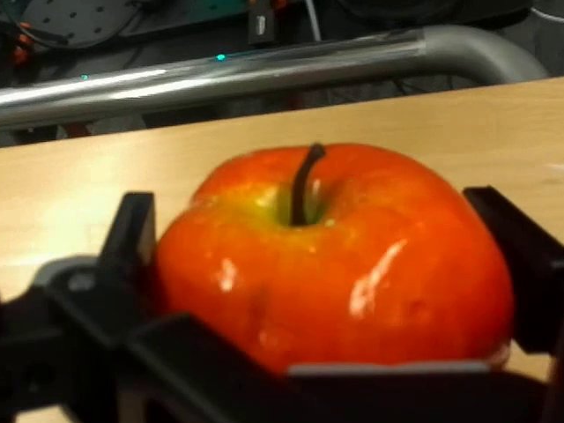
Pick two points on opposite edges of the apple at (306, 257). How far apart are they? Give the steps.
Physical size ≈ 7.0 cm
Opposite edges: (157, 266), (498, 246)
Size in pixels = √((498 - 157)² + (266 - 246)²) = 342 px
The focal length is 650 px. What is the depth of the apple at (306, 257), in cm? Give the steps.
Depth = focal length × physical size / size in pixels = 650 × 7.0 / 342 = 13.3 cm
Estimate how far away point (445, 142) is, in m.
0.280
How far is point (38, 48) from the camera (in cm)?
58.5
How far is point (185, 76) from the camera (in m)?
0.380
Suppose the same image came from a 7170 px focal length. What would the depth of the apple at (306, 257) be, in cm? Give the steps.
Depth = focal length × physical size / size in pixels = 7170 × 7.0 / 342 = 146.8 cm
